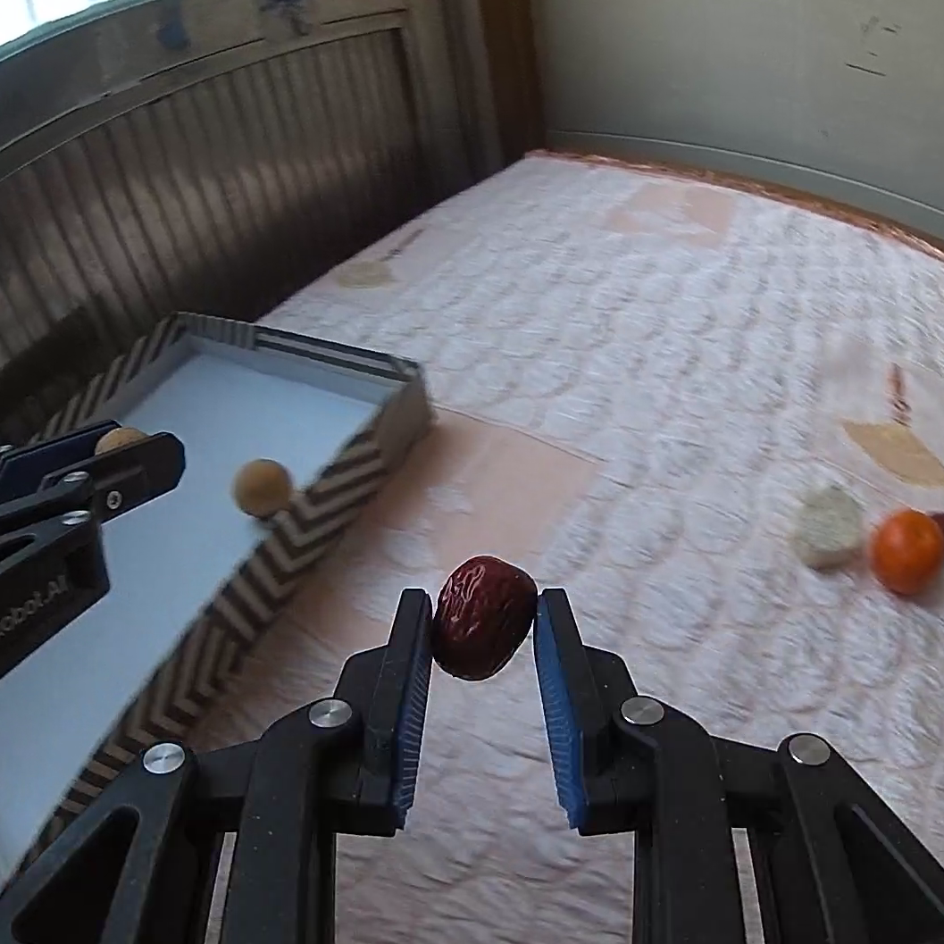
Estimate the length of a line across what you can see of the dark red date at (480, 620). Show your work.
Actual span ≈ 2.7 cm
Edges: (454, 676), (507, 562)
Apparent span = √((507 - 454)² + (676 - 562)²) = 126 px
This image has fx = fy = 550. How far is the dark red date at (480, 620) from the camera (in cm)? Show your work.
Distance = focal length · actual span / apparent span = 550 · 2.7 / 126 = 11.8 cm
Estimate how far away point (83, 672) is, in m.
0.20
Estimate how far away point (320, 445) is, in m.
0.28
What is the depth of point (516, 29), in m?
0.59
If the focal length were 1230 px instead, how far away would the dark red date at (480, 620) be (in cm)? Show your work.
Distance = focal length · actual span / apparent span = 1230 · 2.7 / 126 = 26.4 cm
